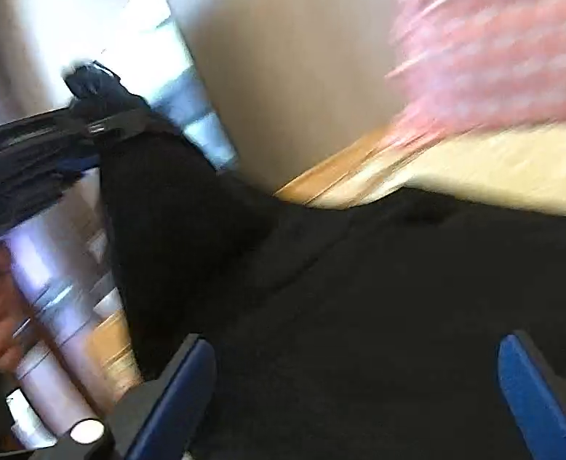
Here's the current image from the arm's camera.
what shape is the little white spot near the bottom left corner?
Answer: it's round, a bit like an oval from this angle.
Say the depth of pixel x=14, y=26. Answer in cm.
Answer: 257.3 cm
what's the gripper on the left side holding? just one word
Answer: cloth
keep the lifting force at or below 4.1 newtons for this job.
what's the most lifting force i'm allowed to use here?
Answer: you can use up to 4.1 newtons.
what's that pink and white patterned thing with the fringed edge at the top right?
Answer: it looks like a piece of woven fabric with a fringe.
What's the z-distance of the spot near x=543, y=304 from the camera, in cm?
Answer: 21.2 cm
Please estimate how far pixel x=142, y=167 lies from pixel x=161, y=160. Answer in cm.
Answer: 1.5 cm
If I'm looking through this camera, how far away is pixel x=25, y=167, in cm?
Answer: 21.8 cm
